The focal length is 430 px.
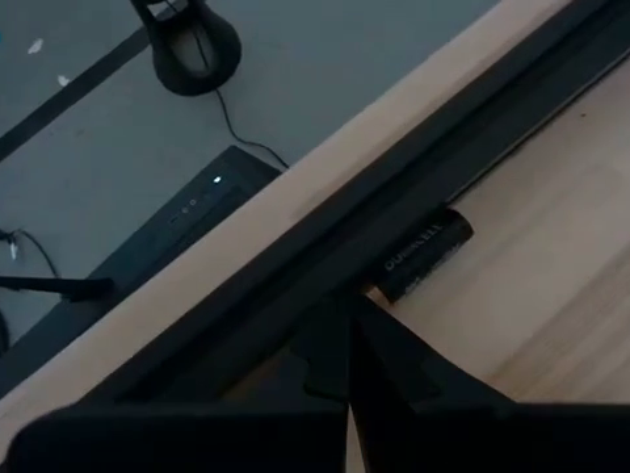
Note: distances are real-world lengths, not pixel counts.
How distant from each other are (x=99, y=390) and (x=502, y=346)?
0.310 feet

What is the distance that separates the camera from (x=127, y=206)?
1084 millimetres

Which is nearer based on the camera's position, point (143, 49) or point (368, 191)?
point (368, 191)

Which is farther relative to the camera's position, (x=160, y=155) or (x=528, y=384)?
(x=160, y=155)

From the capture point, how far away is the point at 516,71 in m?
0.102

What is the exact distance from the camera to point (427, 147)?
0.326 ft

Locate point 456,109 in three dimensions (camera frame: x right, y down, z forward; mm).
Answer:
(34, -30, 102)

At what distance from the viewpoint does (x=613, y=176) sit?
109 mm

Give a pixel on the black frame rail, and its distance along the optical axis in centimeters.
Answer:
(498, 125), 10.1 centimeters

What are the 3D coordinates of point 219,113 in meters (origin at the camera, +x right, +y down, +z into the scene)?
(-0.250, -0.322, 1.111)

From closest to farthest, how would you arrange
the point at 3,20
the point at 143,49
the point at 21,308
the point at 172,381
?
1. the point at 172,381
2. the point at 21,308
3. the point at 143,49
4. the point at 3,20

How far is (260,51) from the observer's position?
44.90 inches

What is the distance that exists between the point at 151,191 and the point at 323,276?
108.2cm

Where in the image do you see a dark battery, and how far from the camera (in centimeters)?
(421, 254), 10.5 centimeters

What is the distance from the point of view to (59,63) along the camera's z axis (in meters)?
1.227

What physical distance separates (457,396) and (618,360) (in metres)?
0.063

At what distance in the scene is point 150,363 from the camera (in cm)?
9.4

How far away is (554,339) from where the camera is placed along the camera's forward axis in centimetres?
10.0

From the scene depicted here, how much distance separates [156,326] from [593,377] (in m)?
0.102
